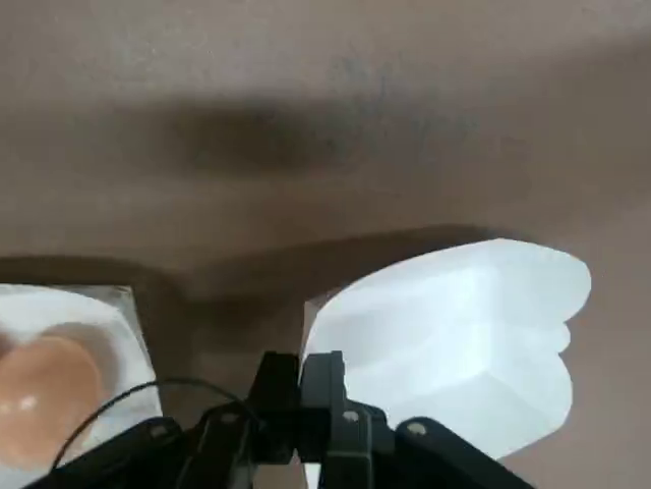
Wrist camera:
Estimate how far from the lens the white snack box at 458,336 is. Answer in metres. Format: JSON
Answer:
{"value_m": 0.230}
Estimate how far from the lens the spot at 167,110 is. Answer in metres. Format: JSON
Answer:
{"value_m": 0.156}
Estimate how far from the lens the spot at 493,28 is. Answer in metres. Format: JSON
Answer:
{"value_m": 0.171}
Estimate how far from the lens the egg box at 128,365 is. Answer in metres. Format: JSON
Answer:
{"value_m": 0.177}
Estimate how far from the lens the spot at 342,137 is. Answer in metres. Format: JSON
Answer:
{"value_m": 0.175}
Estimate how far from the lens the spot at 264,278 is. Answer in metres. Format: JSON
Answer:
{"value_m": 0.192}
